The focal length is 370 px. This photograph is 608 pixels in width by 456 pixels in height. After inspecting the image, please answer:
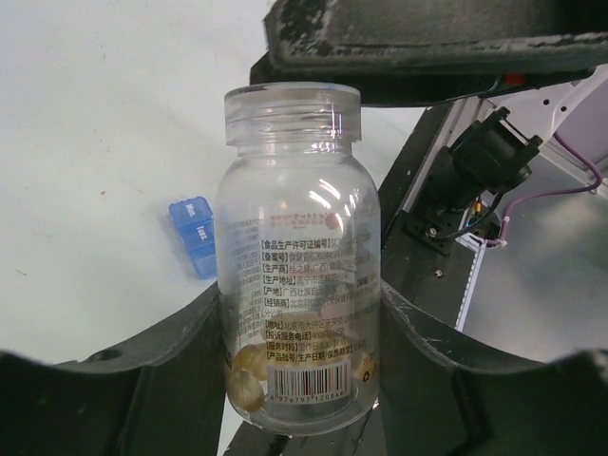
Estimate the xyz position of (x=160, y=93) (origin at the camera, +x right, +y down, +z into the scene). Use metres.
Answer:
(-0.189, -0.176, 0.473)

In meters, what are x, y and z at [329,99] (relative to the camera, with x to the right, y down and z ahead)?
(0.006, -0.034, 0.096)

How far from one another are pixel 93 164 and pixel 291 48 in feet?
1.292

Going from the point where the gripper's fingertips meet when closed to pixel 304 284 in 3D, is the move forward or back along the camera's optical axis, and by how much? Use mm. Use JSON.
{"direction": "back", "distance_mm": 51}

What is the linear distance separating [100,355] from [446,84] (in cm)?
15.7

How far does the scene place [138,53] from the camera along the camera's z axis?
49.2 cm

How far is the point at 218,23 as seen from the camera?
1.883 feet

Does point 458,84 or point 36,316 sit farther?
point 36,316

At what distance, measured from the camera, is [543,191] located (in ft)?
2.057

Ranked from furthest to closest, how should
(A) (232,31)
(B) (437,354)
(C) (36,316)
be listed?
(A) (232,31), (C) (36,316), (B) (437,354)

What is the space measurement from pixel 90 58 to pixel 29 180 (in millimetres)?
193

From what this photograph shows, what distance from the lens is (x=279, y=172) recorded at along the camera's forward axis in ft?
0.325

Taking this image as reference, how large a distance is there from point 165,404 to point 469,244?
50.6 centimetres

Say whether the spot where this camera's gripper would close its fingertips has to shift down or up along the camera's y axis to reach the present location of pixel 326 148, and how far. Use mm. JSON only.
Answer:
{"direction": "up", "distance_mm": 40}

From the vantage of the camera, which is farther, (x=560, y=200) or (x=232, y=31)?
(x=560, y=200)

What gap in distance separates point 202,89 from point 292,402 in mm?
484

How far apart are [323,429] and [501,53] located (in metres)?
0.101

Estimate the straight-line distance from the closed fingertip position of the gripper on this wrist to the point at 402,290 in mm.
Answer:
317

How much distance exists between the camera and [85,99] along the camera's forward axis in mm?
434

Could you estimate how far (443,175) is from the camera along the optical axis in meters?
0.500

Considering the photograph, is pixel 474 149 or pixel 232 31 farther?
pixel 232 31

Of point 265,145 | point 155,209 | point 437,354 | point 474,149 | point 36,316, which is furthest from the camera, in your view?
point 474,149

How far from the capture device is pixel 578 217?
0.625 metres

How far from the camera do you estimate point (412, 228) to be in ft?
1.587

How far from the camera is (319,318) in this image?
99 mm

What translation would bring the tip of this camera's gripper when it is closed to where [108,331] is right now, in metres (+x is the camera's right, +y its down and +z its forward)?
(-0.174, 0.071, 0.177)

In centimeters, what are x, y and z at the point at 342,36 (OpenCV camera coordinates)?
(0.7, -4.1, 7.7)
